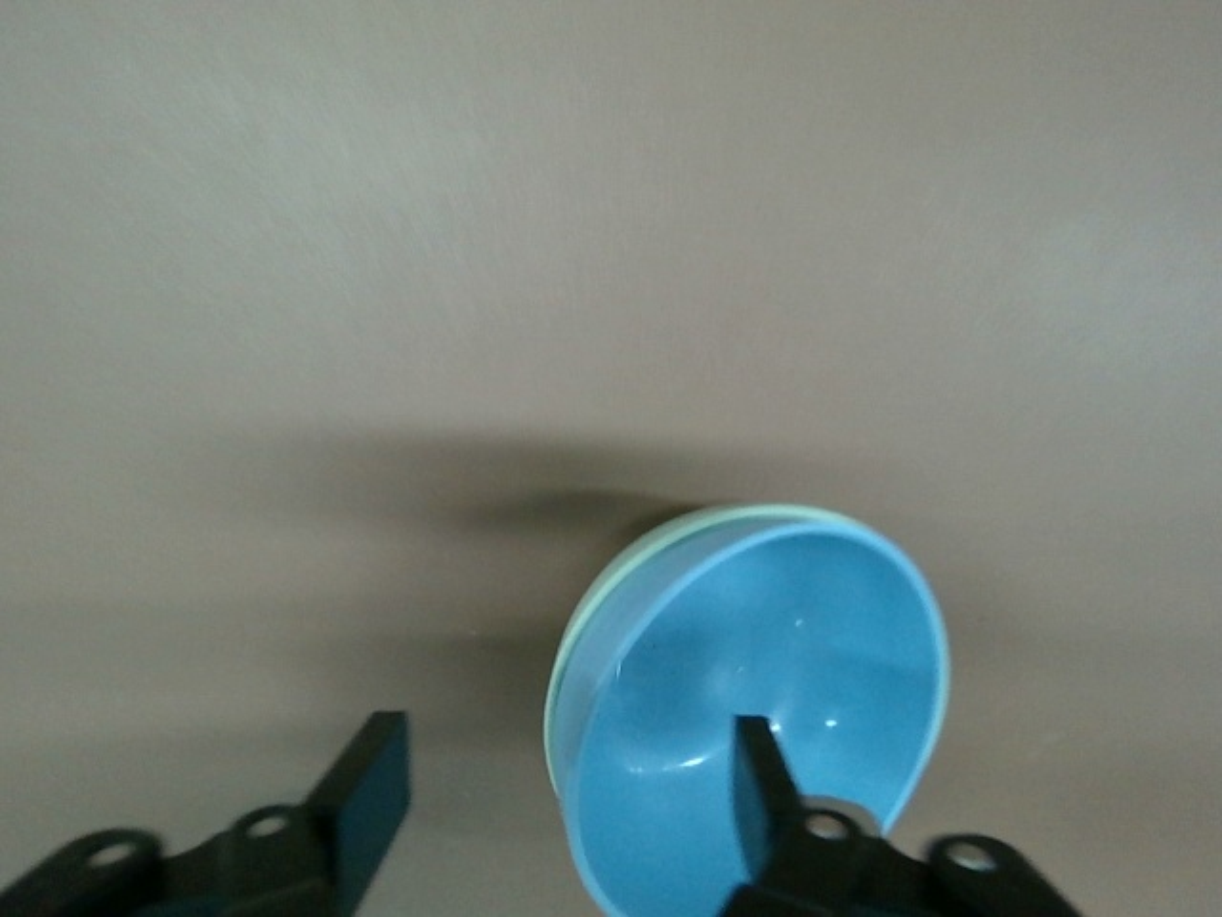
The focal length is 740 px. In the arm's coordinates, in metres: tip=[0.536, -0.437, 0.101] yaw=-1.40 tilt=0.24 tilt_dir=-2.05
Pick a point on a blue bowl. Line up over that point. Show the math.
Blue bowl: at (787, 616)
Where the gripper would land: (529, 574)
Gap right in the image ≈ 0.090 m
Gap up in the image ≈ -0.019 m
Image right, in the arm's axes = (cos(yaw), sin(yaw)) = (cos(-1.40), sin(-1.40)) = (0.170, -0.985)
Image up, in the arm's axes = (-sin(yaw), cos(yaw)) = (0.985, 0.170)
Move = gap right × image right + gap up × image up = 0.090 × (0.170, -0.985) + (-0.019) × (0.985, 0.170) = (-0.003, -0.092) m
New position = tip + move = (0.536, -0.437) + (-0.003, -0.092) = (0.533, -0.529) m
Length of the move = √((-0.003)² + (-0.092)²) = 0.092 m
Lined up before moving (within 0.02 m)? 0.092 ≥ 0.02, so no
